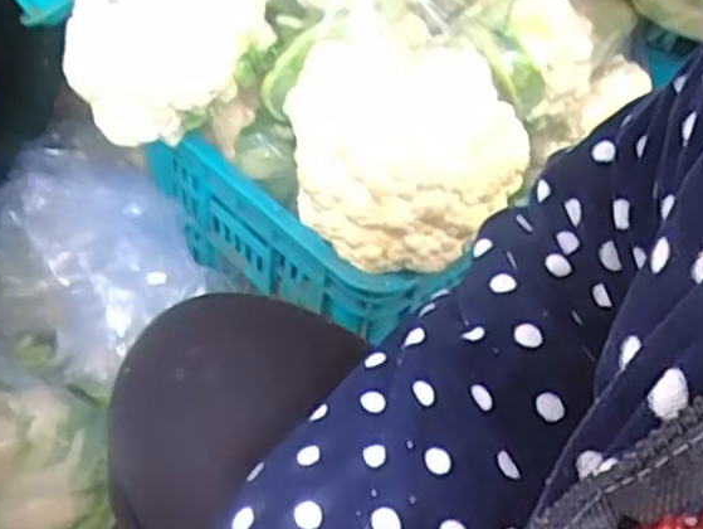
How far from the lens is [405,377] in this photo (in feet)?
0.992

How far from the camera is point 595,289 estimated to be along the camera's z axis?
29.8cm

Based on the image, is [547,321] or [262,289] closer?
[547,321]

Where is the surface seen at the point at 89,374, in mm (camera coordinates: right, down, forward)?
(-240, 101, 764)

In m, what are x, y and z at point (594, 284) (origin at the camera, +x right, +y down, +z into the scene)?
(0.086, 0.007, 0.299)

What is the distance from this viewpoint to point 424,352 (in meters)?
0.306

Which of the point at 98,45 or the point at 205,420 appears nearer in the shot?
the point at 205,420

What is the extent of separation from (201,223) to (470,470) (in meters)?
0.614

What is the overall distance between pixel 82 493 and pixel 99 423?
6.0 cm

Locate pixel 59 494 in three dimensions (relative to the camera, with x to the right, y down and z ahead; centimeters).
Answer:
(-24.3, 19.1, 69.6)

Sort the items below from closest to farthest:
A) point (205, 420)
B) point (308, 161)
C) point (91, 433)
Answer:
1. point (205, 420)
2. point (308, 161)
3. point (91, 433)

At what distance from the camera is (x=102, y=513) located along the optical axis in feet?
2.351

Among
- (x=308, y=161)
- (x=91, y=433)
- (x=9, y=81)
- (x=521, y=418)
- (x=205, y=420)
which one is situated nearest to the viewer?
(x=521, y=418)

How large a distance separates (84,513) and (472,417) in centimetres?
52.2

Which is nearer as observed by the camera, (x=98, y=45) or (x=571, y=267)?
(x=571, y=267)

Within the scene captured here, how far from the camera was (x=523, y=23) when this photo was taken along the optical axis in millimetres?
746

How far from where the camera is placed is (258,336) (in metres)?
0.368

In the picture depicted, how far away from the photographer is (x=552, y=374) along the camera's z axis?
0.289m

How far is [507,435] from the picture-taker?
285 millimetres

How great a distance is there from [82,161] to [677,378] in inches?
31.34

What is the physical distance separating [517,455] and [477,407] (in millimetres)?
21

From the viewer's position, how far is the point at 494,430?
0.936ft
